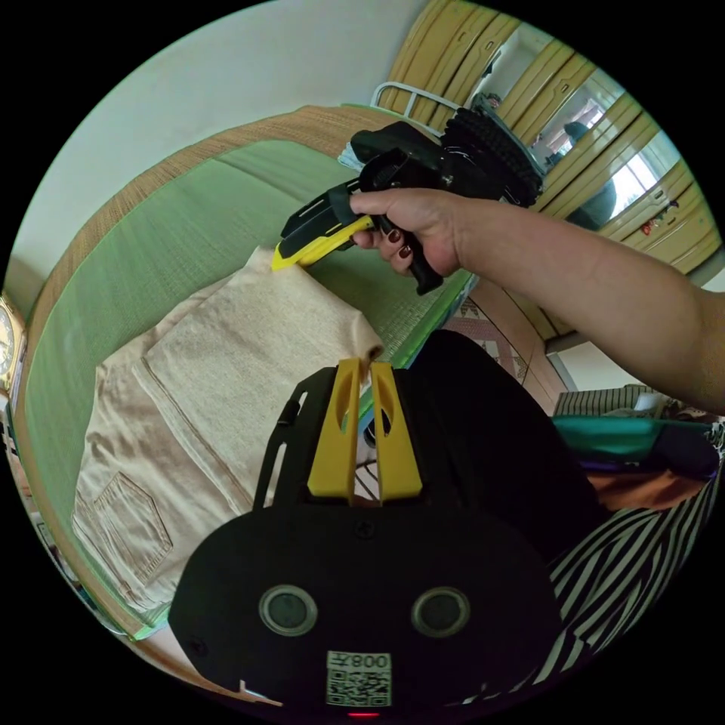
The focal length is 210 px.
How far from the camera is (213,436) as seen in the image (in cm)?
25.8

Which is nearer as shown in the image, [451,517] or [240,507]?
[451,517]

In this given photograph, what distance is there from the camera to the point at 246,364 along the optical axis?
293mm

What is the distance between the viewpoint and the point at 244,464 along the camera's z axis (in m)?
0.259

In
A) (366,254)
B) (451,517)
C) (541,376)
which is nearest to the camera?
(451,517)

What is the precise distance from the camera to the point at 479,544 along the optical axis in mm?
41

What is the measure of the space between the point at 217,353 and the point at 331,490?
1.048ft

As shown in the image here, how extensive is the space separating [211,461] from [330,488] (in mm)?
298

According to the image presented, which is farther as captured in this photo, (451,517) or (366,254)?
(366,254)

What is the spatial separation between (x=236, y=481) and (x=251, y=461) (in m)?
0.040

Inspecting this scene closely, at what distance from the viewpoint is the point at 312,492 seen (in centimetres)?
6.2

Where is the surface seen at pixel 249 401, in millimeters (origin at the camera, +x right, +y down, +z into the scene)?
(-173, 45, 284)

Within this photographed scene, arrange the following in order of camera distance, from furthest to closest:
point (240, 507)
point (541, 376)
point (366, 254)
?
point (541, 376), point (366, 254), point (240, 507)

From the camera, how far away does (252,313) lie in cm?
31.1

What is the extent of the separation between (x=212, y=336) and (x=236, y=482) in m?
0.227

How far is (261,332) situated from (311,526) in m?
0.317

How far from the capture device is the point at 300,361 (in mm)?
311

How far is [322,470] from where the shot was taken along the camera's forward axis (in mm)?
68

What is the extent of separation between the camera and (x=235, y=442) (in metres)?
0.264

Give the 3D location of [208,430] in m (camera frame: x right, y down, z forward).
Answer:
(-0.236, 0.090, 0.258)

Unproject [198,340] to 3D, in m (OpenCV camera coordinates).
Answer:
(-0.271, -0.048, 0.276)

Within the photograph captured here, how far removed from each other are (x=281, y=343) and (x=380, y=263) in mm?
241
